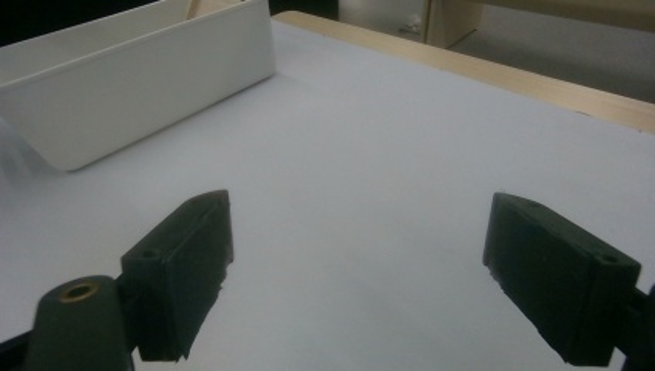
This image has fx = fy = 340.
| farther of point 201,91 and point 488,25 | point 488,25 |
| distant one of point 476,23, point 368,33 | point 476,23 |
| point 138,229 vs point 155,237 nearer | point 155,237 |
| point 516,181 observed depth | 26.5 centimeters |
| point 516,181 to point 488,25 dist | 221.7 centimeters |
